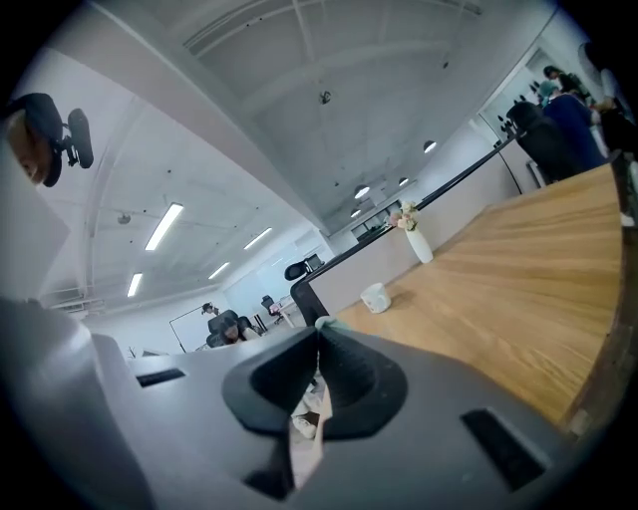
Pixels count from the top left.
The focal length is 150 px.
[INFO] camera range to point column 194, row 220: 313.3 centimetres.
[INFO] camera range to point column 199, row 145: 182.8 centimetres.
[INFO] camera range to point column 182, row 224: 290.7 centimetres.
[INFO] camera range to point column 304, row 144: 282.9 centimetres.
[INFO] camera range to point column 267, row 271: 520.6 centimetres.
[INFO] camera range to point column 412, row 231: 65.1 centimetres.
